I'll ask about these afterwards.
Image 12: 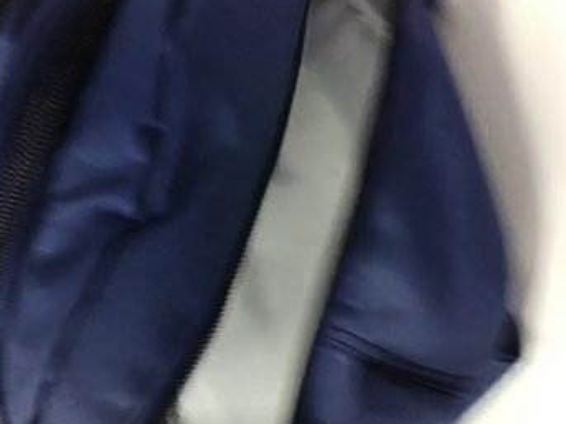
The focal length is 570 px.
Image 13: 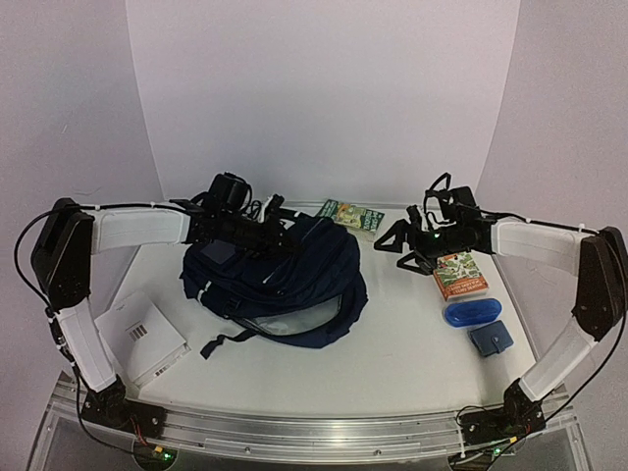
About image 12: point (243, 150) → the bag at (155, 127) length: 3 centimeters
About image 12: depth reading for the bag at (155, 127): 16 centimeters
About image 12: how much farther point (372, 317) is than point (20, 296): 4 centimeters
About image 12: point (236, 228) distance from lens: 17 centimeters
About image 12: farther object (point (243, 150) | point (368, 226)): point (368, 226)
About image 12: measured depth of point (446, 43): 25 centimeters
